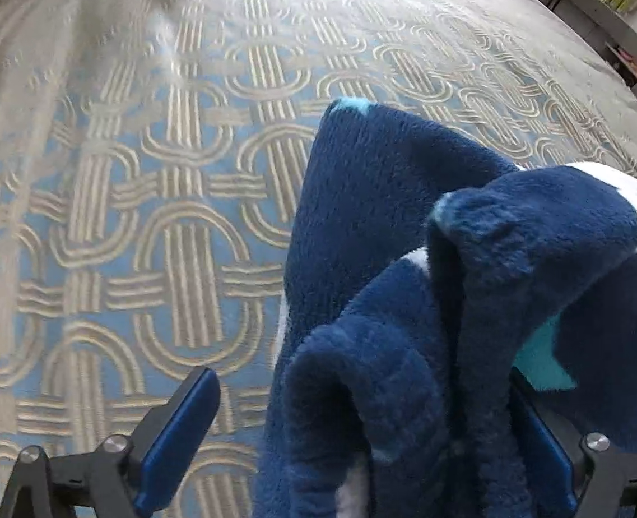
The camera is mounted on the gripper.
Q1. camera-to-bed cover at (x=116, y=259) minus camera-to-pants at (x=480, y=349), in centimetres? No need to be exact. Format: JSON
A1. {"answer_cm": 7}

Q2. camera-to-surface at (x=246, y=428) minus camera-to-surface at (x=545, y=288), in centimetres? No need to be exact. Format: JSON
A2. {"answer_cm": 6}

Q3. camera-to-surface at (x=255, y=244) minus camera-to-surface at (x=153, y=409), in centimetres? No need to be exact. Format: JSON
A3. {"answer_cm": 9}

